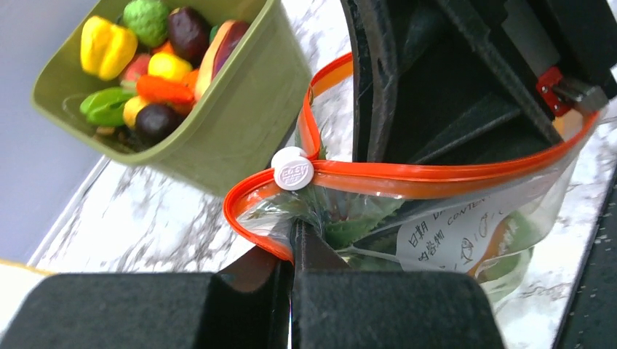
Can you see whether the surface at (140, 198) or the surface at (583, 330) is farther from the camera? The surface at (140, 198).
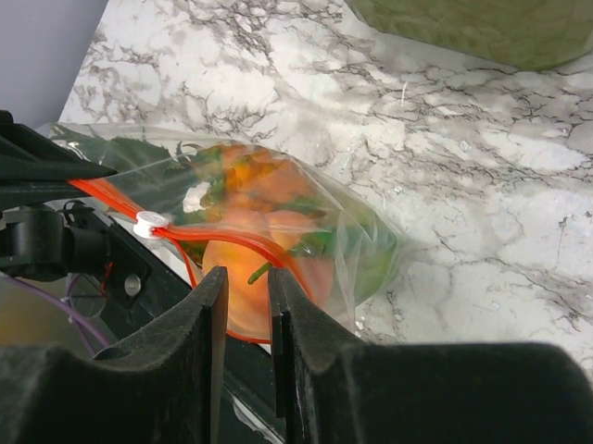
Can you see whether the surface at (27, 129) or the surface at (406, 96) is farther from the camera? The surface at (406, 96).
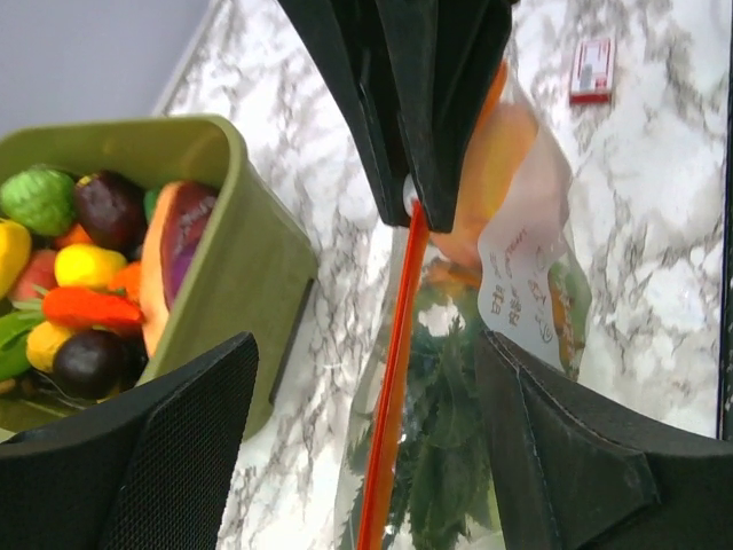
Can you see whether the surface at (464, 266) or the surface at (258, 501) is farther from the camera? The surface at (258, 501).
